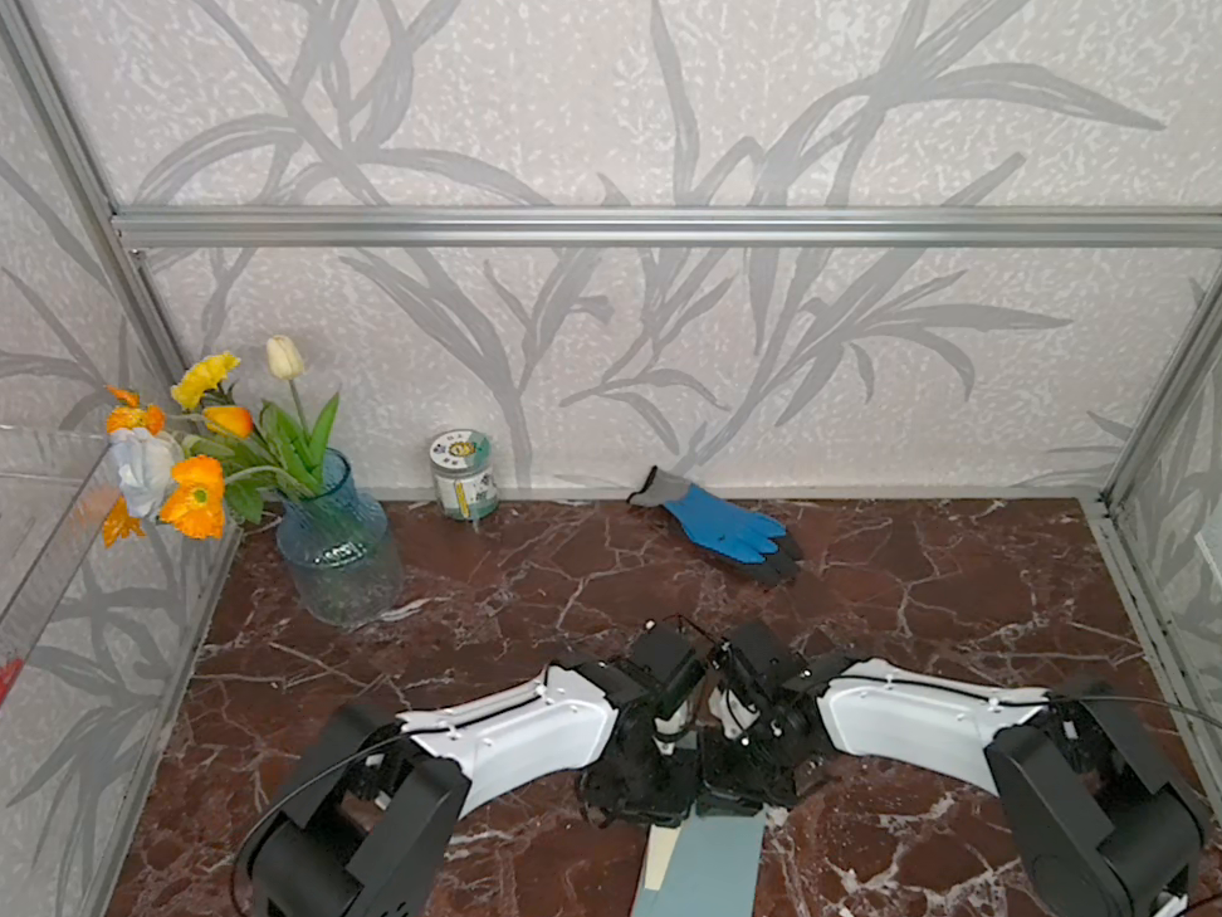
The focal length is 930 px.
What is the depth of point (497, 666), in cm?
106.9
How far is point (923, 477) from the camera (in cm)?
126.2
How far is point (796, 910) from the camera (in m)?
0.885
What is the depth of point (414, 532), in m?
1.218
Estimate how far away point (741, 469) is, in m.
1.245
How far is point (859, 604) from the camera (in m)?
1.122
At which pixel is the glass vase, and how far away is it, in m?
(336, 544), 1.018 m
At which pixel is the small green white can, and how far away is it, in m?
(465, 482), 1.158 m
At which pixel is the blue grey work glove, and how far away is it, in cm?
(710, 521), 117.6 cm
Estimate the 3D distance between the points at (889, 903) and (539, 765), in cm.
45.3
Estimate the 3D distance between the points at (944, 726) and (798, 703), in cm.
14.5
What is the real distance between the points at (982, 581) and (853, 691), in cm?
54.6
